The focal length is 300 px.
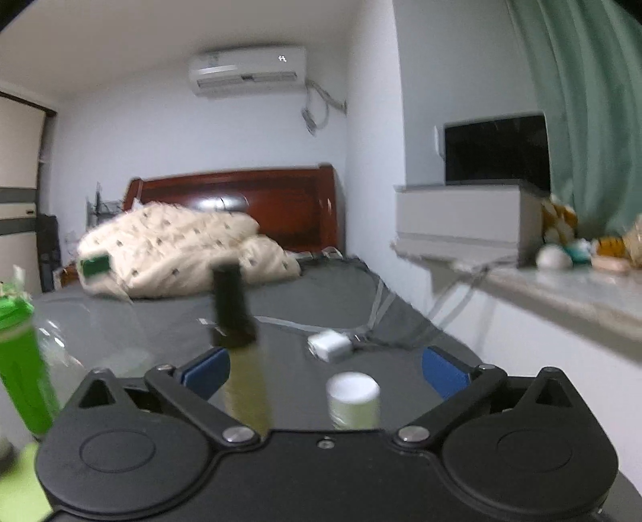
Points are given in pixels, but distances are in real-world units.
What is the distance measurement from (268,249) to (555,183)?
111.3cm

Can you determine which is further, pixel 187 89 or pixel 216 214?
pixel 187 89

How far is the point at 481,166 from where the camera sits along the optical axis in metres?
0.631

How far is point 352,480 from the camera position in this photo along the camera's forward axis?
4.8 cm

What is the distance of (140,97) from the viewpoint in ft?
5.386

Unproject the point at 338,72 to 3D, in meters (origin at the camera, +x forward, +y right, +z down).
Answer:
(1.755, 0.073, -1.436)

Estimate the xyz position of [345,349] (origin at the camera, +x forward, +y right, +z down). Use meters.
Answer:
(0.490, 0.029, 0.121)

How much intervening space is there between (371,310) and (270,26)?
6.107 ft

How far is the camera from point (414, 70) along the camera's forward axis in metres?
0.755

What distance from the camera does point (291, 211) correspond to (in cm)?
183.9

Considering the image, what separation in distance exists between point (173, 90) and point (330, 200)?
1466mm

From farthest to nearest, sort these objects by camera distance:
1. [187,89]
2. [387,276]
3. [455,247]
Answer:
[187,89]
[387,276]
[455,247]

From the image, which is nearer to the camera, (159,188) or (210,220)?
(210,220)

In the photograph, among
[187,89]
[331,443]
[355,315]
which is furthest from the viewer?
[187,89]

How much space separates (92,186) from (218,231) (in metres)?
1.607

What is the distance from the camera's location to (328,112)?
1.841 meters

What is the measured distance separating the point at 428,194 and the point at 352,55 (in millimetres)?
1510

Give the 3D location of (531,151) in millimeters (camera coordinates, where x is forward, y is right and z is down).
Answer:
(515, 458, -282)

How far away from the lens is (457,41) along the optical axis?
28.83 inches

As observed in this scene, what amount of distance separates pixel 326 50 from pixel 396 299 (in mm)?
1927

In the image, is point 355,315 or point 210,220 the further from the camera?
point 210,220

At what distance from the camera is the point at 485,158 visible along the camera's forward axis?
2.027 feet

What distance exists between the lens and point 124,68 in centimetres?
144.3
